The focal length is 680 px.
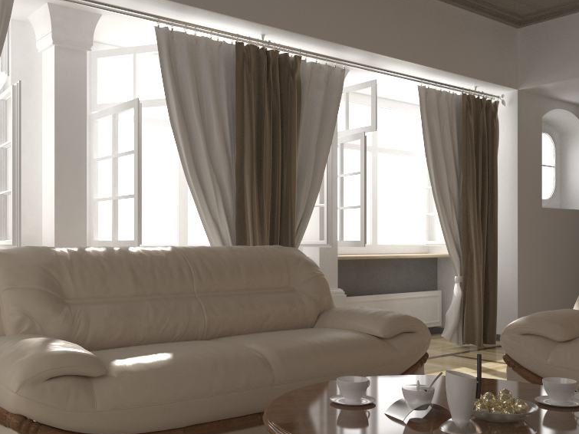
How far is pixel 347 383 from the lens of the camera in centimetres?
217

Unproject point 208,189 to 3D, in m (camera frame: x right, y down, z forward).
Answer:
(-0.51, -0.17, 4.28)

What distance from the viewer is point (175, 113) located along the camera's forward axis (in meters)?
4.13

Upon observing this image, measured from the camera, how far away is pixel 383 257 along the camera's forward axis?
6.00 m

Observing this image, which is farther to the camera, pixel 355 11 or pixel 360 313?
pixel 355 11

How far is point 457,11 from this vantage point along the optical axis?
224 inches

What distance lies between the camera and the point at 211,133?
14.2ft

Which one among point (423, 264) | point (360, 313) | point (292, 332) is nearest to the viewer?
point (292, 332)

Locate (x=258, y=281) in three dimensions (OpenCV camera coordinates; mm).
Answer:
(-161, 336, 3551)

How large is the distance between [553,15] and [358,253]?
8.70 feet

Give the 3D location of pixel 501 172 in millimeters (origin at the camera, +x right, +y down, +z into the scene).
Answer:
(1960, -407, 6348)

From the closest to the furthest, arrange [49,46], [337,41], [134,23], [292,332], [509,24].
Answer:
[292,332] < [49,46] < [134,23] < [337,41] < [509,24]

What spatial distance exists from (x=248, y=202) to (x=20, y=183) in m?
1.36

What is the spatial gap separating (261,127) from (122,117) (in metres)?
1.07

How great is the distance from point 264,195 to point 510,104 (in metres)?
3.01

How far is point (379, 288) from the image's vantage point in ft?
20.7

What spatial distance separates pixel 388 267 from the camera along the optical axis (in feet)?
21.0

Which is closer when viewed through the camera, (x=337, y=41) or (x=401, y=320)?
(x=401, y=320)

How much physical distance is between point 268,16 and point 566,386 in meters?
3.06

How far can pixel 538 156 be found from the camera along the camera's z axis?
6.45m

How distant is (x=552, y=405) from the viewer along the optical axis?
2.14 meters

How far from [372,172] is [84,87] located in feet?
10.1
